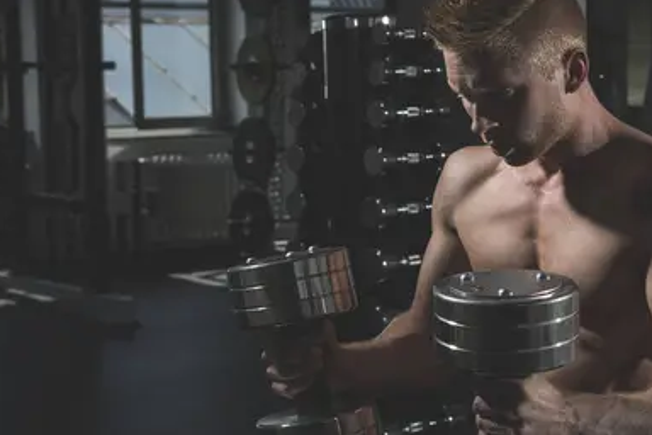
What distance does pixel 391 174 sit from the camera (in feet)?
7.39

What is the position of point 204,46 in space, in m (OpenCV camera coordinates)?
(-0.66, -0.93, 6.79)

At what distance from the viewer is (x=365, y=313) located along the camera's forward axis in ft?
7.51

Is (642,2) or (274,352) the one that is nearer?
(274,352)

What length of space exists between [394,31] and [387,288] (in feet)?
1.52

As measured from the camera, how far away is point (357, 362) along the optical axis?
1198 mm

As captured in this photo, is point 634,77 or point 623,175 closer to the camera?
point 623,175

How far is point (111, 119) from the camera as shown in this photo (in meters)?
6.52

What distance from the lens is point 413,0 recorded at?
260 cm

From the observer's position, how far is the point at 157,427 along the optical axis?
10.5 ft

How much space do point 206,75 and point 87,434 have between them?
3.86 meters

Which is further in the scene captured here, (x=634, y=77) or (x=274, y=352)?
(x=634, y=77)

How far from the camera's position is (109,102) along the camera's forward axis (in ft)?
21.5

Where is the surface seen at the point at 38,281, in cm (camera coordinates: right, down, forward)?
(-123, 27, 530)

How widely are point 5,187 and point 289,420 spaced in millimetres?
4388

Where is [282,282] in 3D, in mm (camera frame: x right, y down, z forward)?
(-37, 56, 1062)

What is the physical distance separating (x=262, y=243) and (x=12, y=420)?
1.84 meters

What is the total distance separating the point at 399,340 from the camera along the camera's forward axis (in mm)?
1246

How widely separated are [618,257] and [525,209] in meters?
0.12

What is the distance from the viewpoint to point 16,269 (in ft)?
18.6

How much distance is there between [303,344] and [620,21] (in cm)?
131

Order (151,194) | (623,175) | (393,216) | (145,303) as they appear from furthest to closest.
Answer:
(151,194)
(145,303)
(393,216)
(623,175)

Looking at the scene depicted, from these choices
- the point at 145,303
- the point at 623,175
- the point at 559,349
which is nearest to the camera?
the point at 559,349
